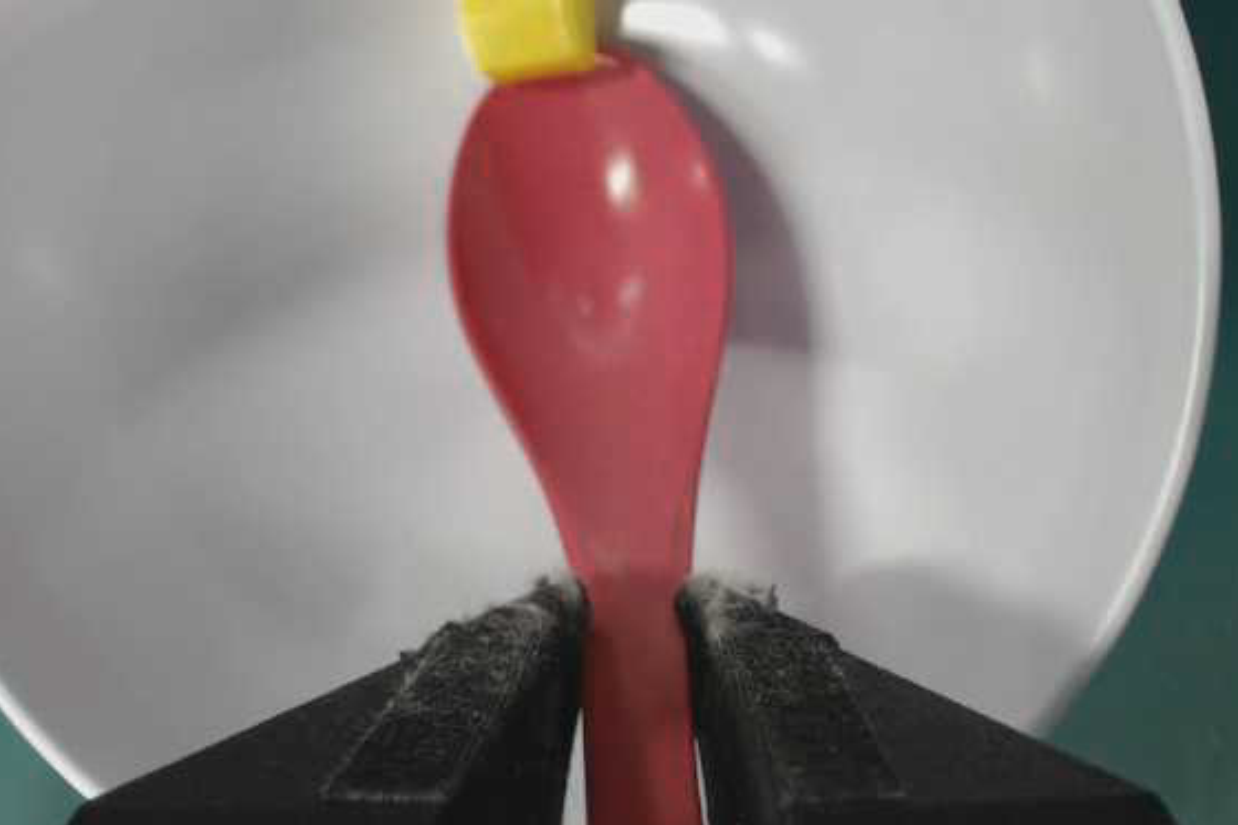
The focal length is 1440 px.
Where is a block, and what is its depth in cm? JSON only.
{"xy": [527, 34], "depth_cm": 18.7}
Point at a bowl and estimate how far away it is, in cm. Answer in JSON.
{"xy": [226, 443], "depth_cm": 20.5}
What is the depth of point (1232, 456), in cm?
20.9
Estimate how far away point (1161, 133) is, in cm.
14.4
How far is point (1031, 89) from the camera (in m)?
0.162
